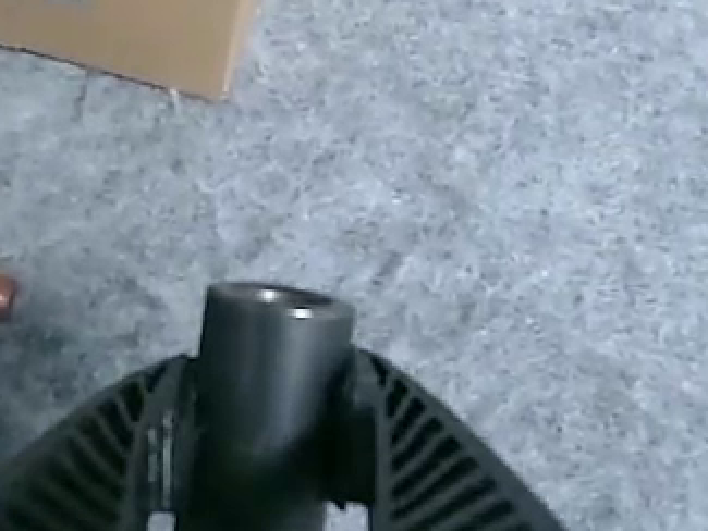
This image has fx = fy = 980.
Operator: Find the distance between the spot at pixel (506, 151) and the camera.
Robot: 0.242 meters, roughly.
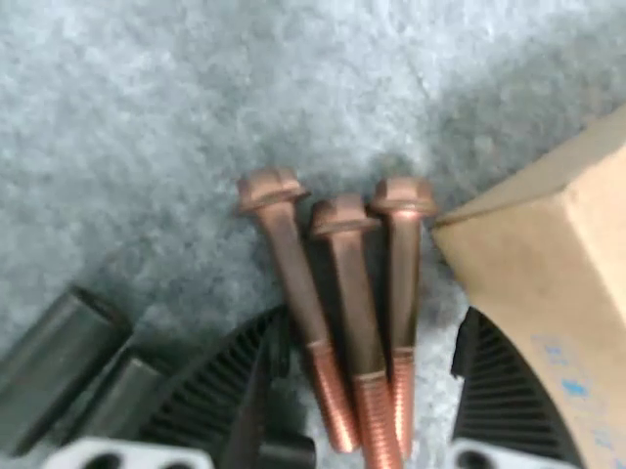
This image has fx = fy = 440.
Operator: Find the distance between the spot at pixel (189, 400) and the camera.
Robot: 0.085 meters, roughly.
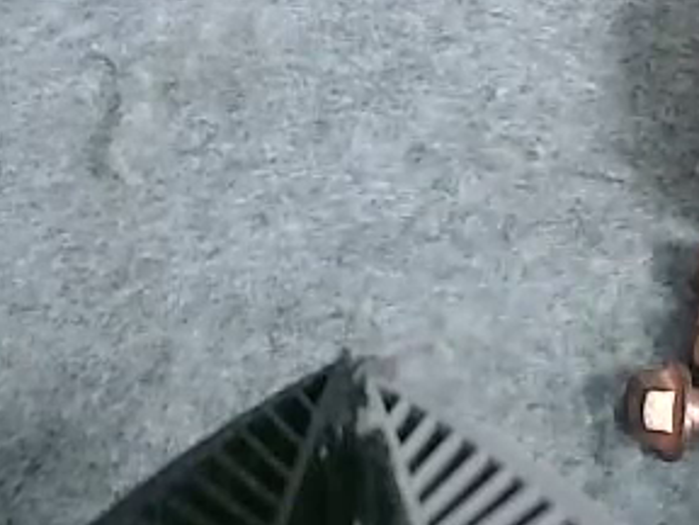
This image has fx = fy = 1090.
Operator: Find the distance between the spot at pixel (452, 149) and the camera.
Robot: 0.276 meters, roughly.
